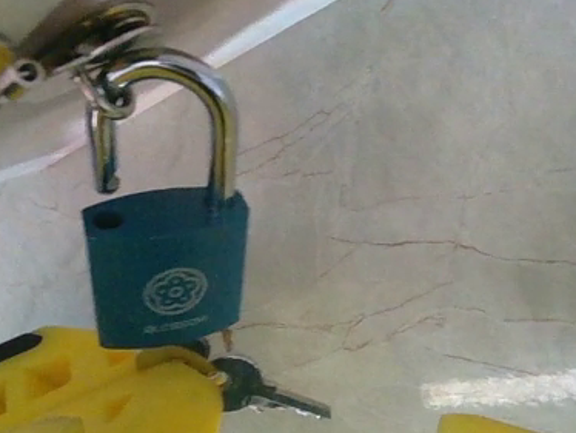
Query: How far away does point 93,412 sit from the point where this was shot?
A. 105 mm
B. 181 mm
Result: A
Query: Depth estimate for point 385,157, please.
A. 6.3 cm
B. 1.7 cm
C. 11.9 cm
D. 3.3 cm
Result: C
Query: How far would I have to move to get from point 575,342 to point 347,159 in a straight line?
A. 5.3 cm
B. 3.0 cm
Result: A
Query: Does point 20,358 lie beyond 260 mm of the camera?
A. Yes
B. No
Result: B
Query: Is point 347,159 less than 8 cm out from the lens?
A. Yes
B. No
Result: B
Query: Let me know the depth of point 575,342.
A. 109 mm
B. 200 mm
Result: A
